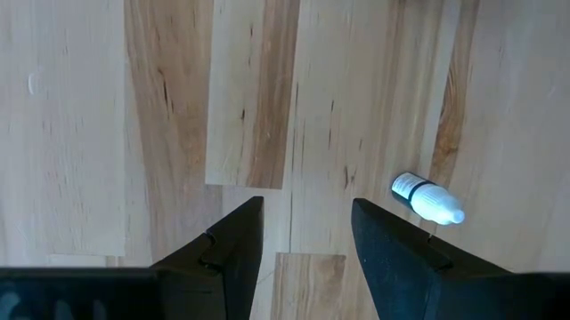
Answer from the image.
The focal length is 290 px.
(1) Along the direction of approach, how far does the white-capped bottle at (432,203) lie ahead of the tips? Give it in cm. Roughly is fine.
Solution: To be level with the white-capped bottle at (432,203), the gripper must still advance 3 cm.
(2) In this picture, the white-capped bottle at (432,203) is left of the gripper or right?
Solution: For alignment with the white-capped bottle at (432,203), the direction of travel is right.
